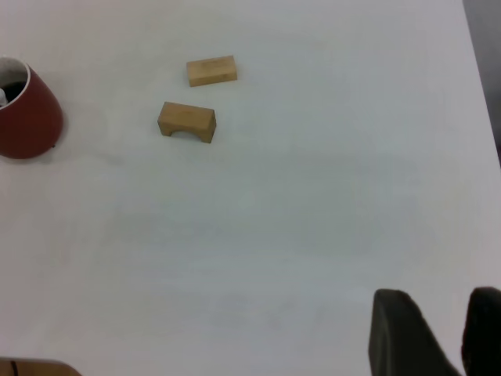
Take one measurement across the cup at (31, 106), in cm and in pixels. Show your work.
Real size ~ 9.8 cm
Edge pixels: (31, 69), (31, 157)
Size in pixels = 157 - 69 = 88 px
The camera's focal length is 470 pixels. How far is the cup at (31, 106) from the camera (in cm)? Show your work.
Depth = focal length * real size / size in pixels = 470 * 9.8 / 88 = 52.3 cm
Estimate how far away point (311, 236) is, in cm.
50.0
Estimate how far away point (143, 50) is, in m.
0.63
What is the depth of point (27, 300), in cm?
46.9
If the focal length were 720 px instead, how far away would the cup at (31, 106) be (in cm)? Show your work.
Depth = focal length * real size / size in pixels = 720 * 9.8 / 88 = 80.2 cm
